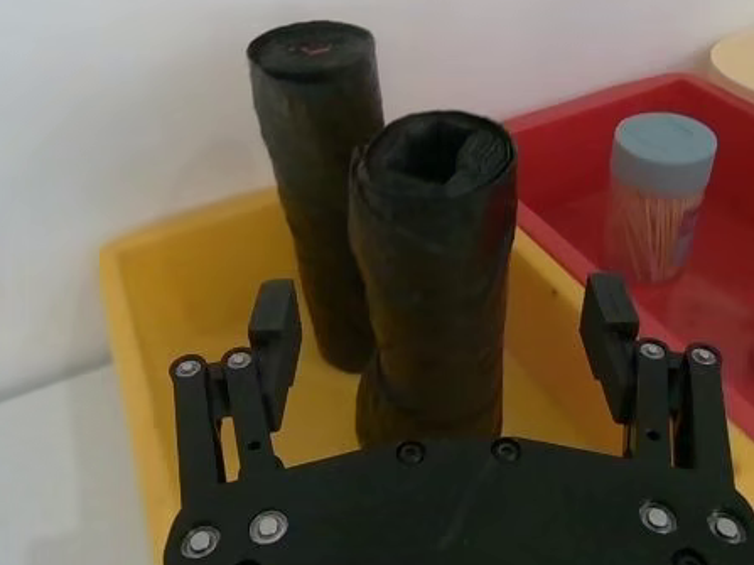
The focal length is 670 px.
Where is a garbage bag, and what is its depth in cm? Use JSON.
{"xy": [432, 188], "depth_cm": 17.3}
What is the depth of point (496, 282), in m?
0.199
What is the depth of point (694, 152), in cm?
33.7
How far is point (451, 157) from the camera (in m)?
0.195
